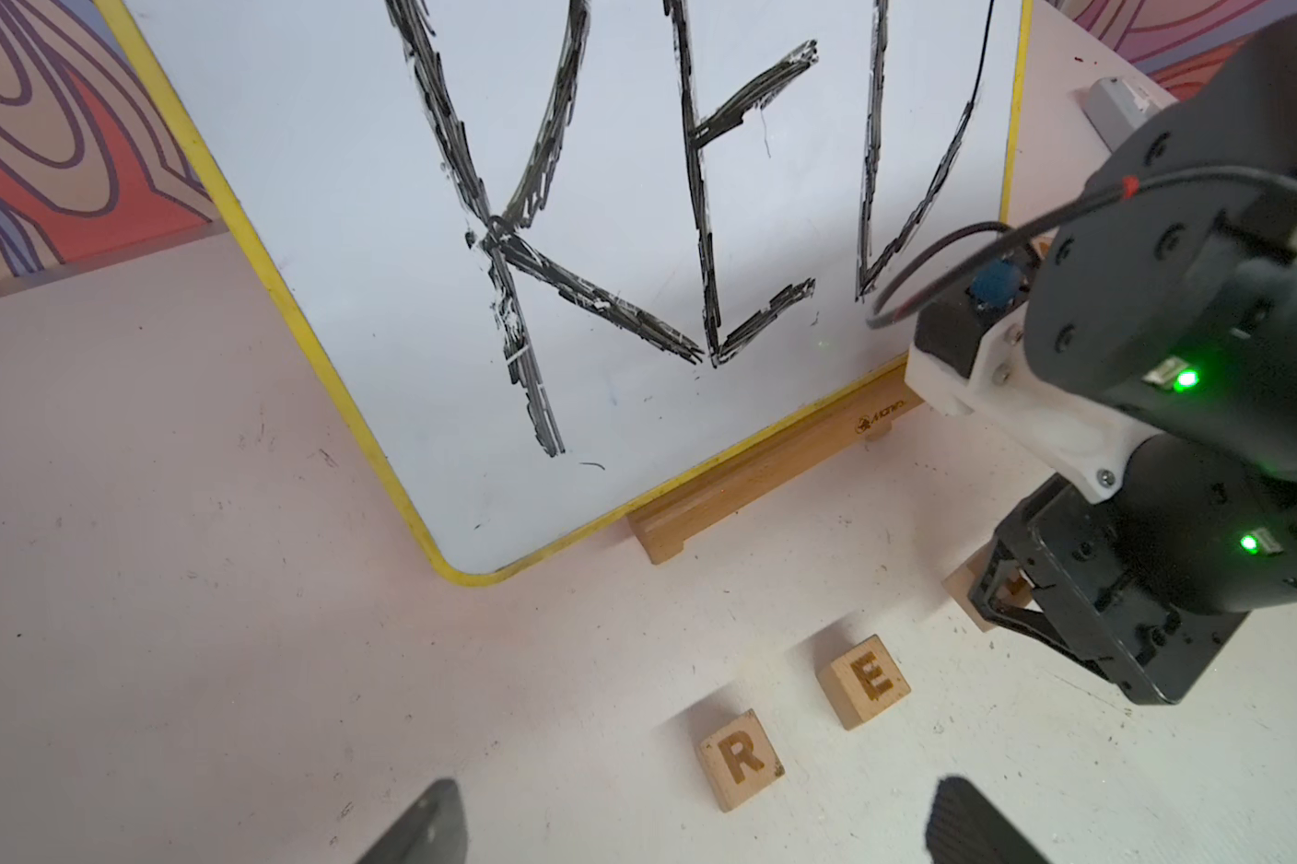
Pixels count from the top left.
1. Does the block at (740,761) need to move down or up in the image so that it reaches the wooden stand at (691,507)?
Up.
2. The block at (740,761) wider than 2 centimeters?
Yes.
